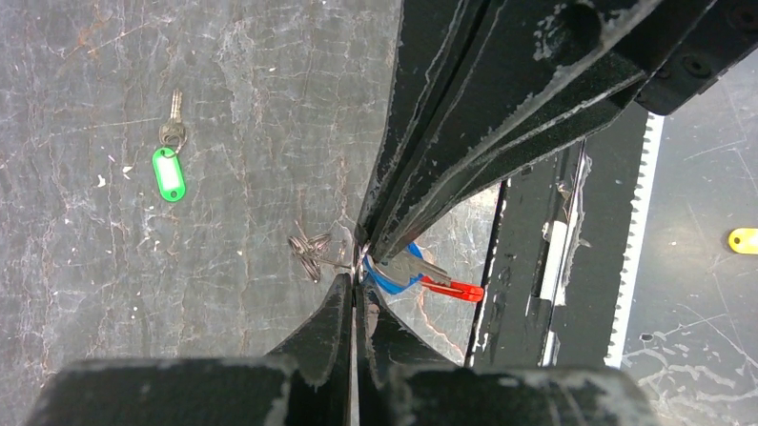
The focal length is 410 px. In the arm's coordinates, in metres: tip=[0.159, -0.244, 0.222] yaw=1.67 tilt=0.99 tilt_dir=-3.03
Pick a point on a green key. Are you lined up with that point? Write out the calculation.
Green key: pixel (169, 172)
Going straight down, the gripper lands at: (364, 276)
Gap right in the picture ~ -0.172 m
Gap up in the picture ~ 0.092 m
Picture right, in the arm's axes = (cos(yaw), sin(yaw)) = (cos(1.67), sin(1.67)) = (-0.099, 0.995)
Picture up, in the arm's axes = (-sin(yaw), cos(yaw)) = (-0.995, -0.099)
Move = gap right * picture right + gap up * picture up = -0.172 * (-0.099, 0.995) + 0.092 * (-0.995, -0.099) = (-0.075, -0.180) m
Goal = tip + move = (0.159, -0.244) + (-0.075, -0.180) = (0.084, -0.424) m
Length of the move = sqrt((-0.075)**2 + (-0.180)**2) = 0.195 m
Lined up (within 0.02 m)? 0.195 >= 0.02, so no
